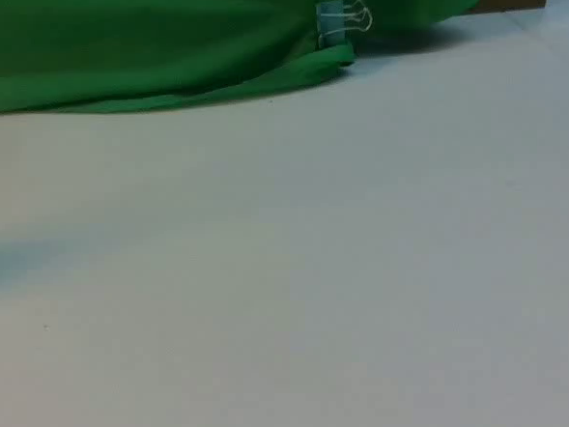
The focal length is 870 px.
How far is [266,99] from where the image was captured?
2.115 ft

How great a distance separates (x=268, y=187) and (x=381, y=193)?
0.07 m

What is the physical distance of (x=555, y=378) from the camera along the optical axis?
37.5 cm

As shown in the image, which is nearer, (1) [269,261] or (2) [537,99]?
(1) [269,261]

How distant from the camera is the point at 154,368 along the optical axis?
0.38 metres

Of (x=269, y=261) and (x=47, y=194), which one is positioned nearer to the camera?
(x=269, y=261)

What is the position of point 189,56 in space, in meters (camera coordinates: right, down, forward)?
(-0.069, -0.114, 0.646)

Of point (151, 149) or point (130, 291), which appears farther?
point (151, 149)

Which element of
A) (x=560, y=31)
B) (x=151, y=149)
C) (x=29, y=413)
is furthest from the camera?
(x=560, y=31)

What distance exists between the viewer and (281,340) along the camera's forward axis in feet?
1.30

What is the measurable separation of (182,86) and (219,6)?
0.204 ft

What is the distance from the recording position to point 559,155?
0.56m

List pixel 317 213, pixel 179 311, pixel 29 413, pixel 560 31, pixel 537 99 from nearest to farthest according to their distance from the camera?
pixel 29 413, pixel 179 311, pixel 317 213, pixel 537 99, pixel 560 31

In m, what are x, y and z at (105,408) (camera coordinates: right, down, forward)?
(-0.074, 0.081, 0.356)

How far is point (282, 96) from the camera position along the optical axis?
65.2 cm

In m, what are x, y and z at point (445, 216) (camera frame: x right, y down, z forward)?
(0.088, 0.002, 0.494)

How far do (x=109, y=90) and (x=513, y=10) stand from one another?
15.00 inches

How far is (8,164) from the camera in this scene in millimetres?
557

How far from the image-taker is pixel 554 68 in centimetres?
68.9

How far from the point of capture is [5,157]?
565 millimetres

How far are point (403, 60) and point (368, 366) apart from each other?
1.246ft

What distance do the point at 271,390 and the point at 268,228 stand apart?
13.5 centimetres

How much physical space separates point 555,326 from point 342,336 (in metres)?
0.10
